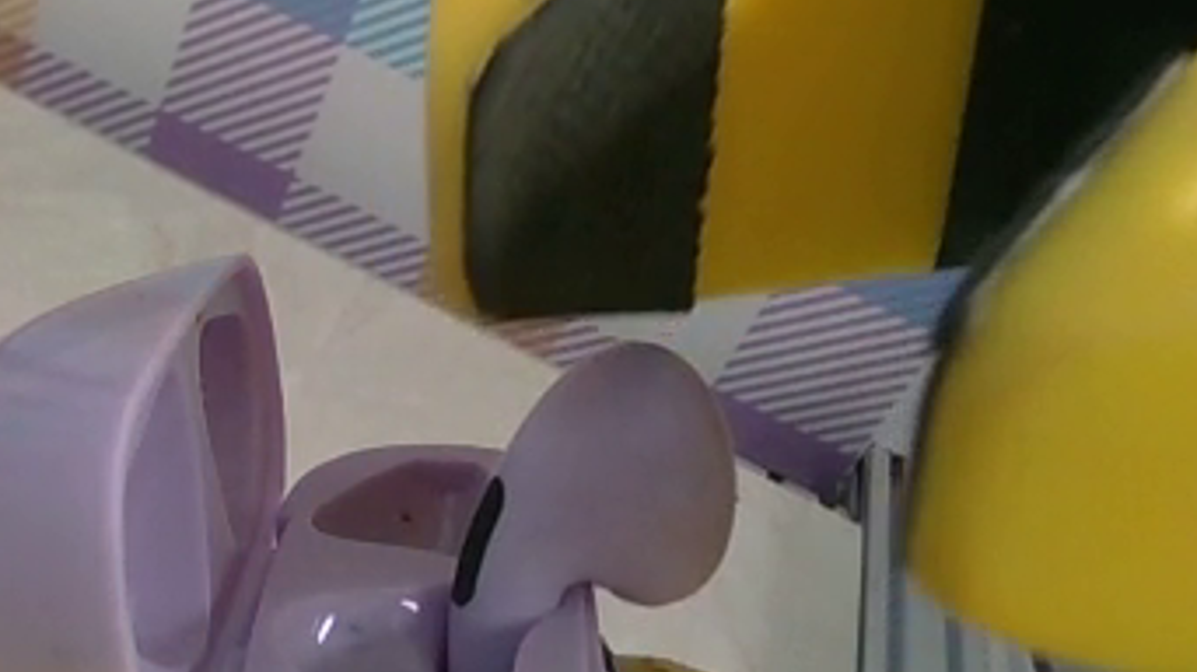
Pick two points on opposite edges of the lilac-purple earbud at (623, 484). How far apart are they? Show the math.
True size ≈ 1.7 cm
Endpoints: (461, 567), (726, 432)
Size in pixels = √((726 − 461)² + (567 − 432)²) = 297 px
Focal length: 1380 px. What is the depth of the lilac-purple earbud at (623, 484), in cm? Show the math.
Distance = focal length × true size / size in pixels = 1380 × 1.7 / 297 = 7.9 cm
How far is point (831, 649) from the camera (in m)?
0.604
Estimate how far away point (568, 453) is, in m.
0.078
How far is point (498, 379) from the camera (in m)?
0.678
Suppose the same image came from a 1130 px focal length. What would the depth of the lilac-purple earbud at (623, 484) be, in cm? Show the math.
Distance = focal length × true size / size in pixels = 1130 × 1.7 / 297 = 6.5 cm
